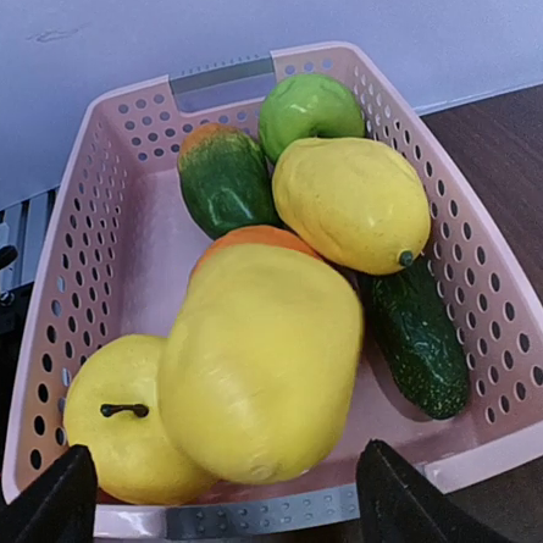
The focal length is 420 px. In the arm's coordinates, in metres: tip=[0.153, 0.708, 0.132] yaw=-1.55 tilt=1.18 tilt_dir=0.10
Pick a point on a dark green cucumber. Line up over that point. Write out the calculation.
Dark green cucumber: pixel (409, 323)
Spot straight below the gripper: (242, 483)
Error right in the picture ≈ 0.075 m
Error up in the picture ≈ 0.074 m
Picture right, in the arm's axes = (cos(yaw), sin(yaw)) = (cos(-1.55), sin(-1.55)) = (0.021, -1.000)
Picture up, in the arm's axes = (-sin(yaw), cos(yaw)) = (1.000, 0.021)
Move = error right × picture right + error up × picture up = 0.075 × (0.021, -1.000) + 0.074 × (1.000, 0.021) = (0.076, -0.073) m
New position = tip + move = (0.153, 0.708) + (0.076, -0.073) = (0.229, 0.635) m
Distance to move = √(0.076² + (-0.073)²) = 0.105 m
Already lined up (within 0.02 m)? 0.105 ≥ 0.02, so no
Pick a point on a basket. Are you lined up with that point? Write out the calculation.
Basket: pixel (125, 243)
Spot straight below the gripper: (242, 483)
Error right in the picture ≈ -0.090 m
Error up in the picture ≈ 0.178 m
Picture right, in the arm's axes = (cos(yaw), sin(yaw)) = (cos(-1.55), sin(-1.55)) = (0.021, -1.000)
Picture up, in the arm's axes = (-sin(yaw), cos(yaw)) = (1.000, 0.021)
Move = error right × picture right + error up × picture up = -0.090 × (0.021, -1.000) + 0.178 × (1.000, 0.021) = (0.176, 0.094) m
New position = tip + move = (0.153, 0.708) + (0.176, 0.094) = (0.329, 0.802) m
Distance to move = √(0.176² + 0.094²) = 0.200 m
Lined up (within 0.02 m)? 0.200 ≥ 0.02, so no
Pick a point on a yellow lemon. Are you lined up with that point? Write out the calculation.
Yellow lemon: pixel (353, 198)
Spot straight below the gripper: (242, 483)
Error right in the picture ≈ 0.052 m
Error up in the picture ≈ 0.110 m
Picture right, in the arm's axes = (cos(yaw), sin(yaw)) = (cos(-1.55), sin(-1.55)) = (0.021, -1.000)
Picture up, in the arm's axes = (-sin(yaw), cos(yaw)) = (1.000, 0.021)
Move = error right × picture right + error up × picture up = 0.052 × (0.021, -1.000) + 0.110 × (1.000, 0.021) = (0.111, -0.050) m
New position = tip + move = (0.153, 0.708) + (0.111, -0.050) = (0.264, 0.658) m
Distance to move = √(0.111² + (-0.050)²) = 0.122 m
Lined up (within 0.02 m)? 0.122 ≥ 0.02, so no
